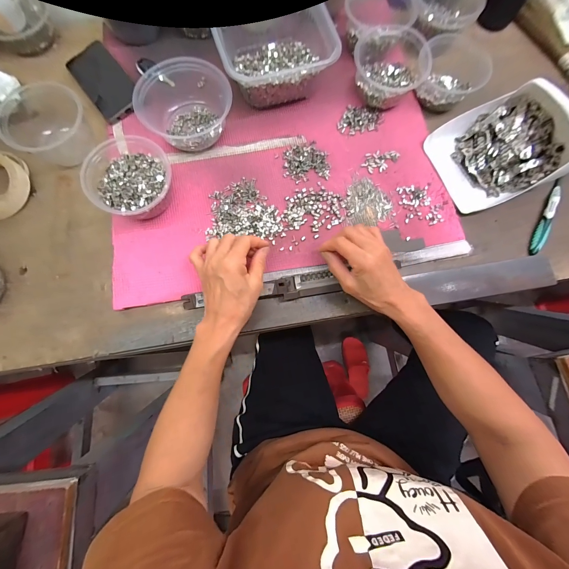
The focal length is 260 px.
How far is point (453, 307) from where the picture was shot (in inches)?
43.46

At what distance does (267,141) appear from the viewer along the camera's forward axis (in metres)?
0.433

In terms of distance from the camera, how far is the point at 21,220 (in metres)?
0.403

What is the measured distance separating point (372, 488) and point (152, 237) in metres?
0.422

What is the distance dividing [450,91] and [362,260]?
39.4 cm

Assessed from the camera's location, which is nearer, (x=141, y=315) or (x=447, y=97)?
(x=141, y=315)

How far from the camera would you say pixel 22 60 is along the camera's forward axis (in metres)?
0.467

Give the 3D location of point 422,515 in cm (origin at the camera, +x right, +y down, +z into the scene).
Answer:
(13.1, 21.9, 24.9)

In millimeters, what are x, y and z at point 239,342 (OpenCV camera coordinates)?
(-179, 229, 1044)

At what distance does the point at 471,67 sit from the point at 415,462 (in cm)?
69.9

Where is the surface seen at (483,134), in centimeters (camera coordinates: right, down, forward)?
(31.2, -23.6, 41.3)

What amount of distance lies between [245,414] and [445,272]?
444 mm

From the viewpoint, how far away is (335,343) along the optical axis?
3.485 ft

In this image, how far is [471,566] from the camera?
0.674 feet

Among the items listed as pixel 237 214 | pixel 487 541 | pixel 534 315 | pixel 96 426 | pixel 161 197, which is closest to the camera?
pixel 487 541

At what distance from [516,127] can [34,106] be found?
779 mm

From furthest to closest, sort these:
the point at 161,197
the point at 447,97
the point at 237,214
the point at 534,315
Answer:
the point at 534,315
the point at 447,97
the point at 237,214
the point at 161,197

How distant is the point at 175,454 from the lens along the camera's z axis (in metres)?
0.290

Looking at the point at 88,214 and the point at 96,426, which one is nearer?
the point at 88,214

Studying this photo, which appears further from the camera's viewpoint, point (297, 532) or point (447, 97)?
point (447, 97)

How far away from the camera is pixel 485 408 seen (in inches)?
11.83

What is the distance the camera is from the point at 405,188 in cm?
41.5

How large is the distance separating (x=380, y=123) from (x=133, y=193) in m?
0.406
